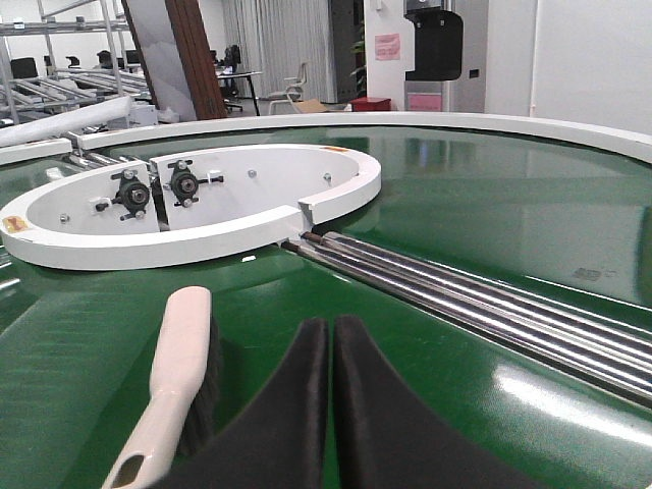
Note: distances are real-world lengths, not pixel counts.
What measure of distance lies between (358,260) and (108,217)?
60.8 centimetres

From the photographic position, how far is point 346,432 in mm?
87

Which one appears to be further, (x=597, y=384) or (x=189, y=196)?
(x=189, y=196)

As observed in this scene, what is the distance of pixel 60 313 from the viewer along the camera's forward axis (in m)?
0.542

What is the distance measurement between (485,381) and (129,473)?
0.880 ft

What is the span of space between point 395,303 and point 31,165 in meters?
1.184

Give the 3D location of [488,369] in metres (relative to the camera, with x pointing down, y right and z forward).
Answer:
(0.114, 0.128, 0.403)

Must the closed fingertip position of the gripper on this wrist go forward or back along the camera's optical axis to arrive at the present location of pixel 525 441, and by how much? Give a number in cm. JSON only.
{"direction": "forward", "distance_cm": 21.1}

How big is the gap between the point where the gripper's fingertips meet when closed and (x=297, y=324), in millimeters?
376

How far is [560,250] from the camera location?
2.020 ft

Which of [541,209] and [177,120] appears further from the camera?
[177,120]

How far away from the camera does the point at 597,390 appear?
1.221 feet

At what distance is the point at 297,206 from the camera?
72.2 cm

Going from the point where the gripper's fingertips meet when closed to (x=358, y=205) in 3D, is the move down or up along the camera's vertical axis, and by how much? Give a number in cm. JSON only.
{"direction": "up", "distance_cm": 6.5}

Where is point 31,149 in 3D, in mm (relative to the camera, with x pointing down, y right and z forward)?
(-212, -806, 1370)

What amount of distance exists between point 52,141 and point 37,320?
1.089 metres

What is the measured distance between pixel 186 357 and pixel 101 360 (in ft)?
0.491

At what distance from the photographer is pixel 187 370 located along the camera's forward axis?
1.106ft

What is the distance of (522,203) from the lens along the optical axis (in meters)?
0.789

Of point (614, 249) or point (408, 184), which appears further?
point (408, 184)

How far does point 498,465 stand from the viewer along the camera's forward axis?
61 mm

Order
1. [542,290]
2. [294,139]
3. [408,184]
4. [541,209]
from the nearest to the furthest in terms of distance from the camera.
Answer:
[542,290] < [541,209] < [408,184] < [294,139]

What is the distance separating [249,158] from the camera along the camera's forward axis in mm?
1156

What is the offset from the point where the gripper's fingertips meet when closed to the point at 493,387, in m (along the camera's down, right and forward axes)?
(0.092, 0.125, 0.262)

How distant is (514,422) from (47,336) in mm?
435

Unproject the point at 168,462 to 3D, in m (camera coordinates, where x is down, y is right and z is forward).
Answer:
(0.115, -0.078, 0.247)

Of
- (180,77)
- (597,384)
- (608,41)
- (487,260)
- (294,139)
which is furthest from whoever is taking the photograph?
(608,41)
